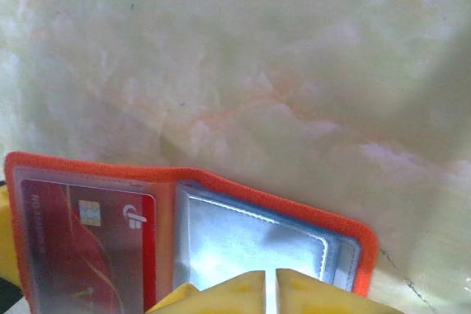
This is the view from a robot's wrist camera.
<question>How far does the hand need to go straight ahead to be even with the card holder located at x=92, y=194, in mm? Answer in JSON.</question>
<answer>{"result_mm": 39}</answer>
<question>Fingertips to the red credit card located at x=92, y=239, what's the distance, in mm? Answer in JSON.</question>
<answer>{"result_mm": 82}</answer>
<question>Find the gripper-frame vertical offset from the pointing axis to the card holder located at x=92, y=194. [mm] Answer in JSON. Count down as positive.</question>
<answer>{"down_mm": -7}</answer>
<question>How far sideways must you move the gripper to be aligned with the card holder located at x=92, y=194, in mm? Answer in JSON. Count right as positive.</question>
<answer>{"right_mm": -69}</answer>
